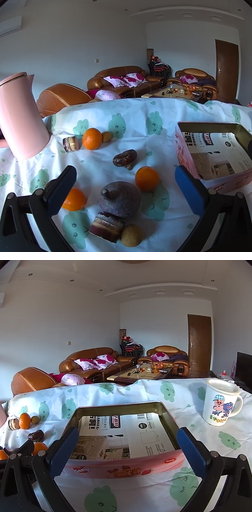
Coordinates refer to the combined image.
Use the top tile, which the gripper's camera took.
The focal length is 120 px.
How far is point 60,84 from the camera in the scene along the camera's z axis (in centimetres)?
113.9

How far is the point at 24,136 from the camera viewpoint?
21.7 cm

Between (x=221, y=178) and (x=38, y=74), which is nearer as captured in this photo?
(x=221, y=178)

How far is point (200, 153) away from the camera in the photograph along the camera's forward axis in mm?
202

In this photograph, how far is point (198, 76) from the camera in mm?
3012

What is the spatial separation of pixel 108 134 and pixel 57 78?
2.29 m

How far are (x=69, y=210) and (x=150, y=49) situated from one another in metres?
5.00

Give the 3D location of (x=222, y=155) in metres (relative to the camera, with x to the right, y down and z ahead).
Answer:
(0.206, 0.060, 0.183)

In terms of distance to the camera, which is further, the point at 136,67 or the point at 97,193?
the point at 136,67

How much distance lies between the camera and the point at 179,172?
9.3 centimetres

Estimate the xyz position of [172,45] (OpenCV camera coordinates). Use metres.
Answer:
(1.684, -2.950, 3.323)

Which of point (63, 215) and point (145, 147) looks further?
point (145, 147)

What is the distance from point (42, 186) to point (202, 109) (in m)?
0.40

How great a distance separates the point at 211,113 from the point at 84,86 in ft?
8.57

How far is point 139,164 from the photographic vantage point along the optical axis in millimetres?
201

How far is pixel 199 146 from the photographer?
0.722 feet

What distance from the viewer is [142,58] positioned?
12.472 feet
